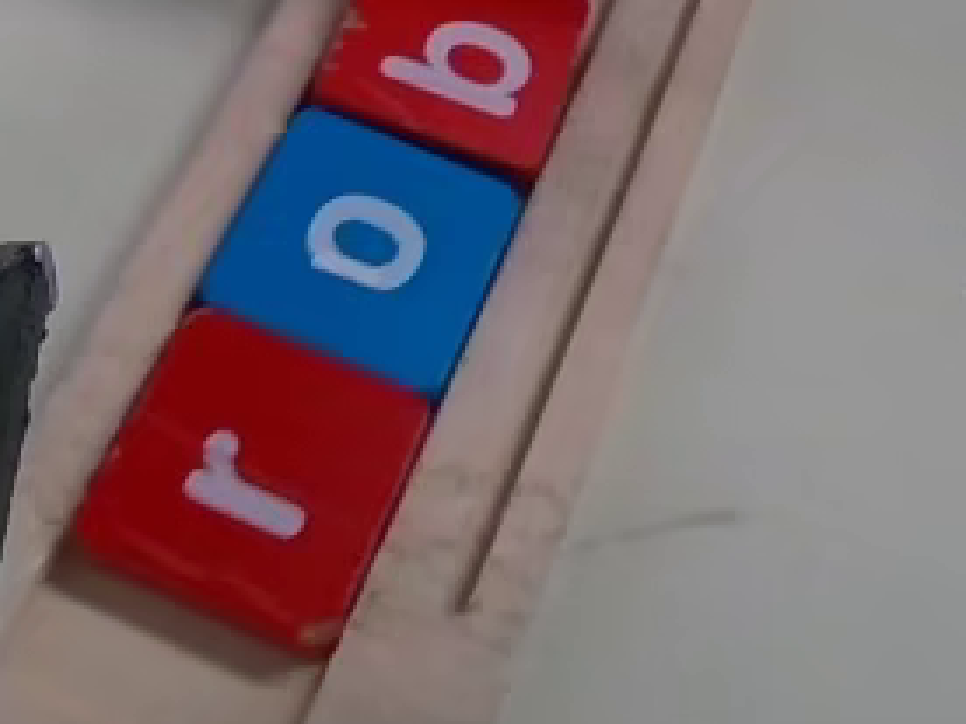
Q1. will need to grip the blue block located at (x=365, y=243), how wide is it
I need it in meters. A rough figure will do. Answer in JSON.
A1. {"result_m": 0.03}

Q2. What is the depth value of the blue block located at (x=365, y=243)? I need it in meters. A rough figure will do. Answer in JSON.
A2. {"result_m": 0.17}

